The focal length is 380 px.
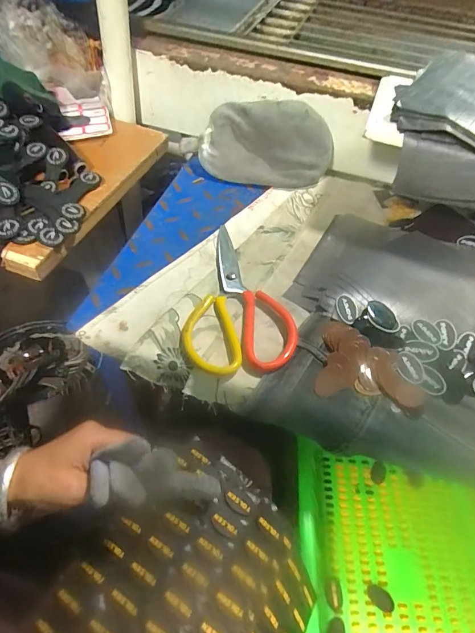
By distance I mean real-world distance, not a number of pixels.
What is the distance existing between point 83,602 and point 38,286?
1.235 m

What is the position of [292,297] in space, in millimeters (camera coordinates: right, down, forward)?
(66, -22, 455)

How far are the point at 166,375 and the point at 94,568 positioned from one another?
0.569 feet

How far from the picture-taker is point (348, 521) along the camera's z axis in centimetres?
51.8

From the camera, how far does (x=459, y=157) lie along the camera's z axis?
414 mm

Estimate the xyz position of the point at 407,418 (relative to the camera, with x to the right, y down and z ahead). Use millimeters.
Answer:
(162, 97, 361)

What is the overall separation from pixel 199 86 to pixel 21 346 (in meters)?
0.638

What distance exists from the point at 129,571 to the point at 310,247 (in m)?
0.402

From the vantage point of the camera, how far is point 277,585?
0.332m

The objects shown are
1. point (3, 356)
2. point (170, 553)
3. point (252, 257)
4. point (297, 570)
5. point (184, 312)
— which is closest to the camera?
point (170, 553)

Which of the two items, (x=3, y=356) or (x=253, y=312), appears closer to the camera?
(x=253, y=312)

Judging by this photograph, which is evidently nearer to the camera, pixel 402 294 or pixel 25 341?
pixel 402 294

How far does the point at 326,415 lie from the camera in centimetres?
36.9

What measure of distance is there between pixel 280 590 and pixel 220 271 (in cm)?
32.7

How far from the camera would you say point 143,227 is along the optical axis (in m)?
0.512

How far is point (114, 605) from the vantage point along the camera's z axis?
28.9 cm

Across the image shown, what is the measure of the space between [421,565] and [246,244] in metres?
0.475

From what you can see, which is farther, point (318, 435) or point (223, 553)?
point (318, 435)

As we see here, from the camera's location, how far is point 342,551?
0.493 metres

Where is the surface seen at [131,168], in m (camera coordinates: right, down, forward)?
(-0.145, -0.203, 0.518)

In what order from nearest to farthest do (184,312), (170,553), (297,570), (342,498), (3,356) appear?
(170,553)
(297,570)
(184,312)
(342,498)
(3,356)

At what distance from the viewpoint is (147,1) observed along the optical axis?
0.628 meters

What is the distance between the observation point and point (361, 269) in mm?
477
